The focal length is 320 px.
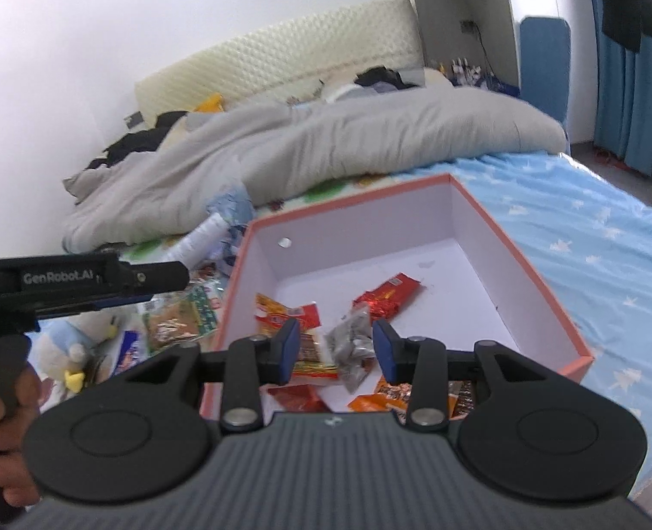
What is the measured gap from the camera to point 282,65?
158.1cm

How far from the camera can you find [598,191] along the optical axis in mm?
453

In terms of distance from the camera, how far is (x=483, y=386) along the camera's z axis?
0.225 feet

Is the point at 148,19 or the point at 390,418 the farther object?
the point at 148,19

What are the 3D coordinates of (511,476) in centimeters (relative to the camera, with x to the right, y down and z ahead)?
(3.0, 3.5, 3.7)

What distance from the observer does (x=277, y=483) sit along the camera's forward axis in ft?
0.14

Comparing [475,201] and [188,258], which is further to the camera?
[188,258]

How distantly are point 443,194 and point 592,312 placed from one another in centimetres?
27.3

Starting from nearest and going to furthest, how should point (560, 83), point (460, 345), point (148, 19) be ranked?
1. point (460, 345)
2. point (560, 83)
3. point (148, 19)

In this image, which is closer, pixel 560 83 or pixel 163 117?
pixel 560 83

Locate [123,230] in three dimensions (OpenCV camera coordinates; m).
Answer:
(-0.543, -0.086, 0.728)

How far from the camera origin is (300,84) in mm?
1650

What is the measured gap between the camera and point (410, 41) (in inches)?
59.11

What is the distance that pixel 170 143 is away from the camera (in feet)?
3.62

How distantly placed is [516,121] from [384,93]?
0.63 m

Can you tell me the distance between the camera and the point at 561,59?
0.92 m

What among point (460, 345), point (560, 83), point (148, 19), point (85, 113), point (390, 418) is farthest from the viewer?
point (85, 113)

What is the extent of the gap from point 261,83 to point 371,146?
4.370 ft

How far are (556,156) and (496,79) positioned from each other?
1.26 metres

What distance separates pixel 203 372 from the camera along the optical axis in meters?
0.09

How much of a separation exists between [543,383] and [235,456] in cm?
6.8

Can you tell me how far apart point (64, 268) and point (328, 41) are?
190.4 cm

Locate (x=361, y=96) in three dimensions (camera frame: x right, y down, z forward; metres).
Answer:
(0.128, -0.626, 1.063)
